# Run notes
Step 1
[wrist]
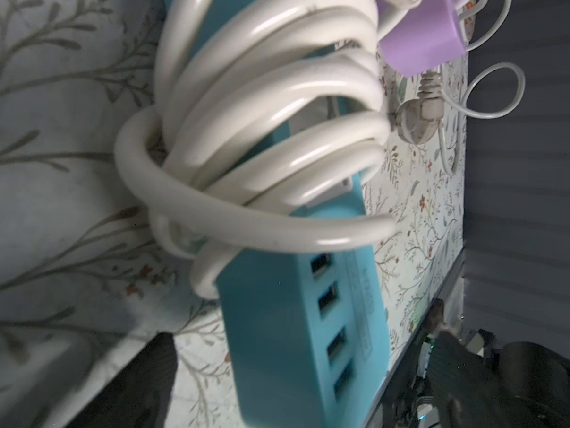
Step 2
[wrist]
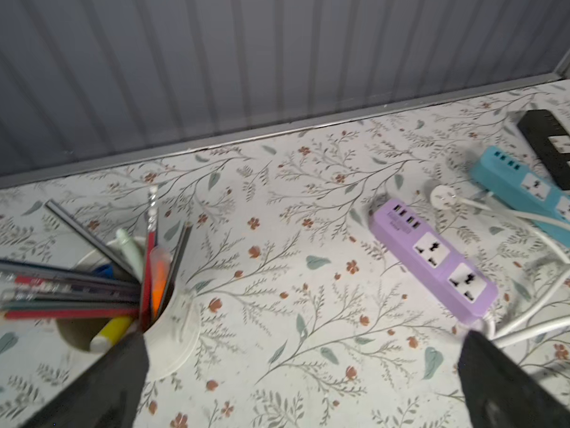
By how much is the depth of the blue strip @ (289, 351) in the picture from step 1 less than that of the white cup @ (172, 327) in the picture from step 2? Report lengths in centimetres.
19.0
